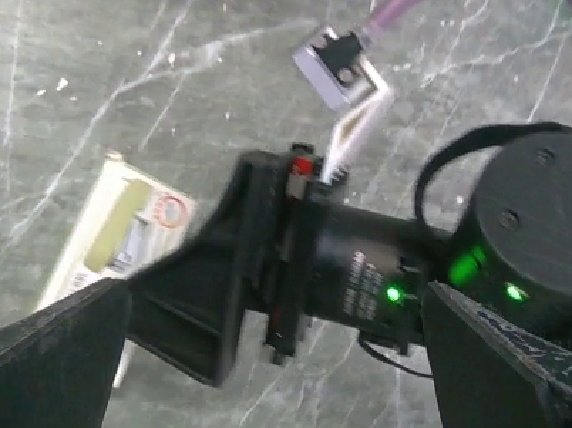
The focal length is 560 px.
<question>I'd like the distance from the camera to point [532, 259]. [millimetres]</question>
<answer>It's roughly 167 millimetres from the lens.</answer>
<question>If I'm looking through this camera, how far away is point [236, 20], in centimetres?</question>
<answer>About 37.1 centimetres from the camera.</answer>
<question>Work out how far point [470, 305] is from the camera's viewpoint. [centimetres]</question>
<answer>12.8 centimetres from the camera.</answer>
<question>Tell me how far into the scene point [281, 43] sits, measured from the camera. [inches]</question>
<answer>The camera is 15.2 inches from point [281, 43].</answer>
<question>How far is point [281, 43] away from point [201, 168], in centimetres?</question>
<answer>Around 10.6 centimetres, point to point.</answer>
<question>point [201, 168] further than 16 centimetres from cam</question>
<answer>yes</answer>
